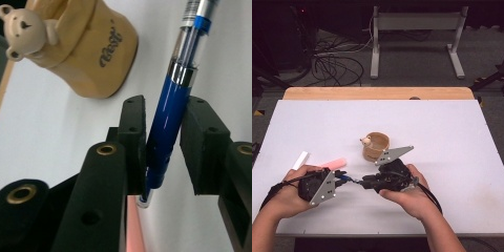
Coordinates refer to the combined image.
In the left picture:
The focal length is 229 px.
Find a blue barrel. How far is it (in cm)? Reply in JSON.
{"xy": [171, 99], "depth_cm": 9.5}
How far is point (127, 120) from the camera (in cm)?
9.2
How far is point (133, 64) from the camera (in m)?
0.22
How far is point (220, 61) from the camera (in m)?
0.16
